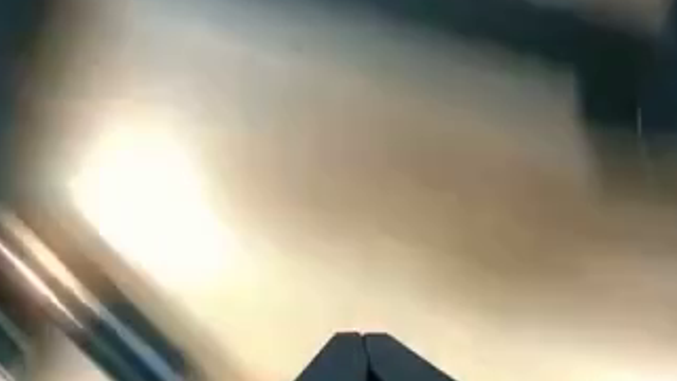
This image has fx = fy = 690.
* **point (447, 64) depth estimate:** 118 mm
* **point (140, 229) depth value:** 132 mm
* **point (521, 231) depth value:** 121 mm
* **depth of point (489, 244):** 122 mm
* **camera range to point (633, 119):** 114 mm
